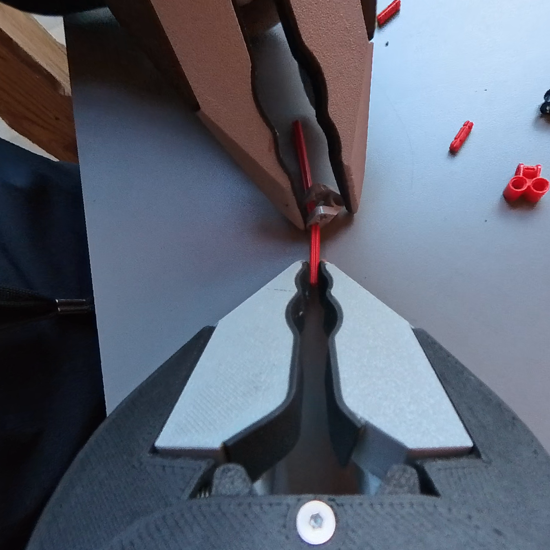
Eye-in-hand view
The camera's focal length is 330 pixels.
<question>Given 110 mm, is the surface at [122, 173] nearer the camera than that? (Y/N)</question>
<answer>N</answer>
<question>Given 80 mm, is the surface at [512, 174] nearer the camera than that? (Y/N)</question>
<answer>N</answer>
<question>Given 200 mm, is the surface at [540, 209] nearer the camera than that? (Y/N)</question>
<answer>Y</answer>
